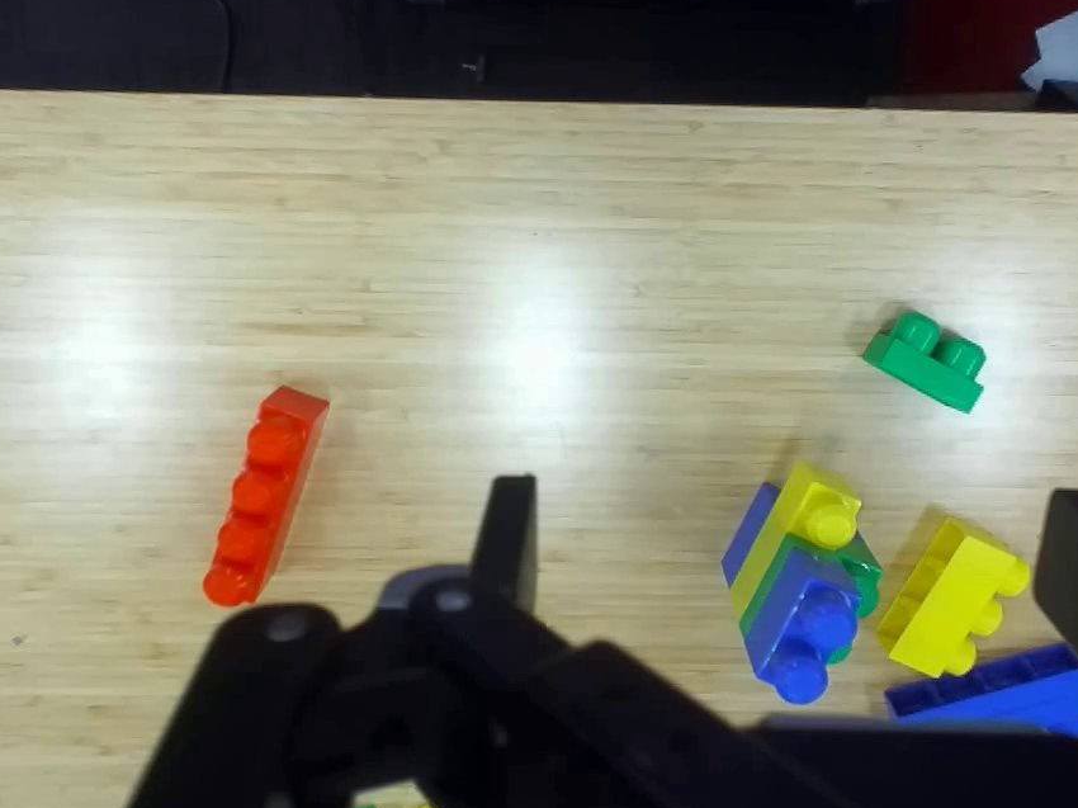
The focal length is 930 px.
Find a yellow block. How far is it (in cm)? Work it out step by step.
Position in the image: (951, 603)
Endpoints: (911, 666), (995, 539)
Apparent size = sqrt((995 - 911)^2 + (666 - 539)^2) = 152 px
Physical size ≈ 9.8 cm
Depth = focal length * physical size / apparent size = 930 * 9.8 / 152 = 60.0 cm
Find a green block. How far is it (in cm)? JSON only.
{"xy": [922, 367], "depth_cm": 53.5}
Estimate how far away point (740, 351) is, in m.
0.565
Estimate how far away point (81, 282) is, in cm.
54.0
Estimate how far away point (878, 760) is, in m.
0.091
